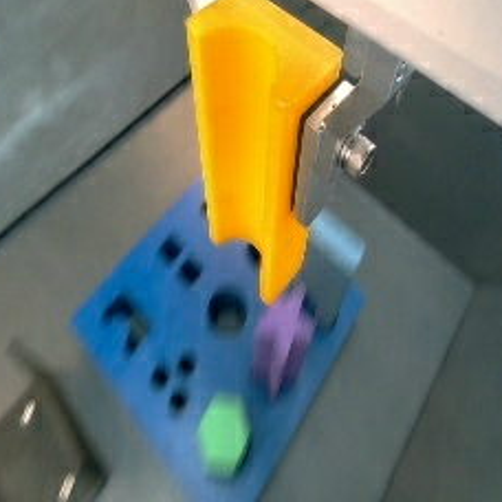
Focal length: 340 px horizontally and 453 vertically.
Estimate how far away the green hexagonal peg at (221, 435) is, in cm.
26.9
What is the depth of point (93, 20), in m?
0.51
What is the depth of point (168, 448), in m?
0.31
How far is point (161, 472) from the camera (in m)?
0.35
